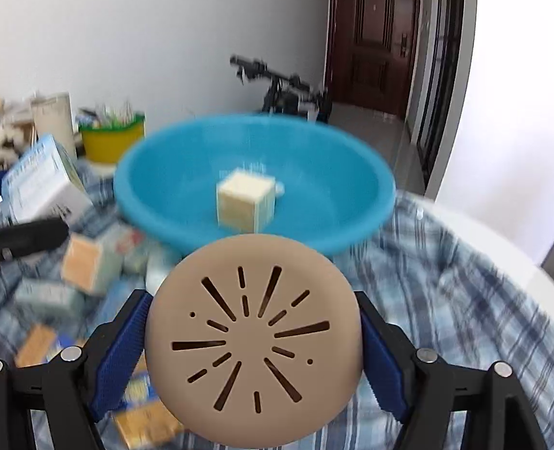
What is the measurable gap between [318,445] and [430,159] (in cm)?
259.7

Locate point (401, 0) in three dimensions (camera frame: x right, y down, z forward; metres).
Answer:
(1.719, -2.861, 2.772)

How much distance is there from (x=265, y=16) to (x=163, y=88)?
44.43 inches

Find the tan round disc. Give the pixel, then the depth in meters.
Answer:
[253,341], 0.095 meters

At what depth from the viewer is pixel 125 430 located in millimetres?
149

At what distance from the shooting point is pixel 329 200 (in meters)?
0.445

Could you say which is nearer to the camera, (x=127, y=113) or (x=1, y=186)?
(x=1, y=186)

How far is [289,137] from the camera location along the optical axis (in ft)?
1.599

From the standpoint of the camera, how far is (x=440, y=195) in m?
1.483

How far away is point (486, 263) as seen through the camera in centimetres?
36.3

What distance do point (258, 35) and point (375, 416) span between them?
2045 mm

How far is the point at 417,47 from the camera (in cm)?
306.7

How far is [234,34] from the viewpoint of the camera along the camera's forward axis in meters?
1.412

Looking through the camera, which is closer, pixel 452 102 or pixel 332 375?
pixel 332 375

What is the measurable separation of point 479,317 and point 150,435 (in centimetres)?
35.4

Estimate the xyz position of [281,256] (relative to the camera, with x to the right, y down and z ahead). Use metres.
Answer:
(0.002, 0.011, 0.107)

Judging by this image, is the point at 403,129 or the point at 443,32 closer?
the point at 443,32

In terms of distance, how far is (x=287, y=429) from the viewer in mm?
79
